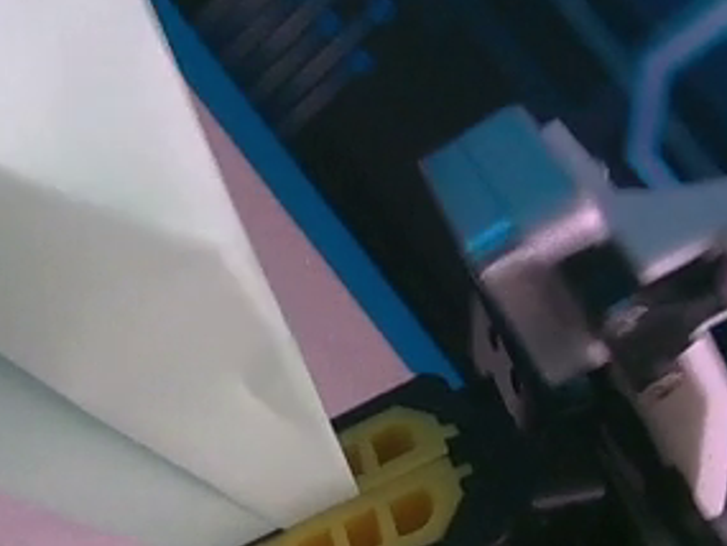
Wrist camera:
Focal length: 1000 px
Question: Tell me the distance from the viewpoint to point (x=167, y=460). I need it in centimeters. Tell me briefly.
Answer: The camera sees point (x=167, y=460) at a depth of 19.7 centimeters.

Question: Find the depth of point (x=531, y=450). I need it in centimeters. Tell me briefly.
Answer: The z-distance from the camera to point (x=531, y=450) is 21.7 centimeters.

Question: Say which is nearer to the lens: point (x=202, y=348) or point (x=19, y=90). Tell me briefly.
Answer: Measured from the camera, the closer of point (x=202, y=348) and point (x=19, y=90) is point (x=19, y=90).

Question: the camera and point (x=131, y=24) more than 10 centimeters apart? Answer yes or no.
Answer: Yes.

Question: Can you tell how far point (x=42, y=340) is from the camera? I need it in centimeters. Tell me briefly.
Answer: The depth of point (x=42, y=340) is 17.0 centimeters.

